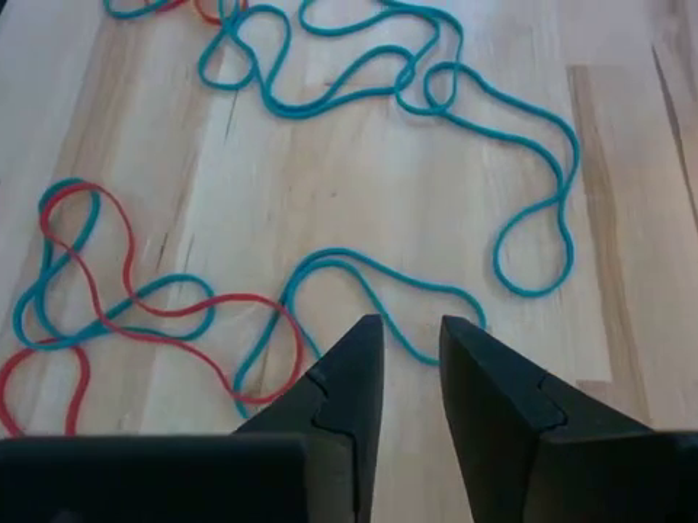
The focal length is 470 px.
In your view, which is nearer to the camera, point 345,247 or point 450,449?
point 450,449

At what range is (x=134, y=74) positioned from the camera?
255 millimetres

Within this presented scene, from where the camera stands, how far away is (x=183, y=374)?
18.9cm

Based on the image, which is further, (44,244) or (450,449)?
(44,244)

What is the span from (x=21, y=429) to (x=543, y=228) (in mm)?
222

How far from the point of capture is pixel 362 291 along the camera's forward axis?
19.4 cm

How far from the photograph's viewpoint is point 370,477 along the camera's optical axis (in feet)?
0.257

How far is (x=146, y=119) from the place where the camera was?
0.793 ft

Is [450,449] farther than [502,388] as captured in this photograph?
Yes

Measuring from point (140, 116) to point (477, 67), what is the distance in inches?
6.75

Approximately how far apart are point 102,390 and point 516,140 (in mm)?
204

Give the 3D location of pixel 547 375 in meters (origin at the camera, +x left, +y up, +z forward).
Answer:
(-0.032, -0.018, 0.075)

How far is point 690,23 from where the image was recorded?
0.758 ft

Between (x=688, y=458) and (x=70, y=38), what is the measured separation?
329mm

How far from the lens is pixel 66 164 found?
0.772ft

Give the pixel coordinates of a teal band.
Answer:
(522, 218)

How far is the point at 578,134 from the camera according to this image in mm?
213

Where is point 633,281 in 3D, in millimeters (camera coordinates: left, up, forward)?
(-114, -8, 184)
